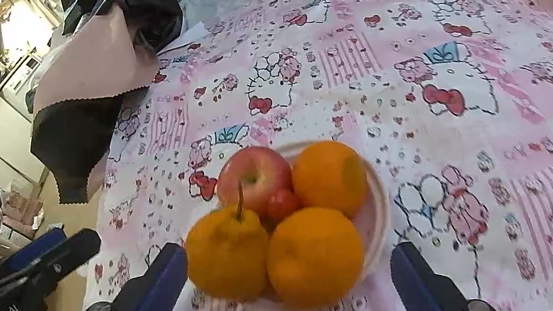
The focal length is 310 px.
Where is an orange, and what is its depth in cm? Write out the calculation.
Location: (329, 177)
Endpoints: (292, 167), (367, 185)
Span in the image = √((367 − 292)² + (185 − 167)²) = 77 px
Real span ≈ 7.3 cm
Distance from the camera = focal length × real span ÷ span in the image = 310 × 7.3 ÷ 77 = 29.4 cm
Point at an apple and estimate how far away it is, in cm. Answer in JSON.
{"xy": [263, 172], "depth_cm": 30.3}
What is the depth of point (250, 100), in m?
0.491
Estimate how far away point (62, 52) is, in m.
0.496
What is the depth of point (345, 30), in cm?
48.0
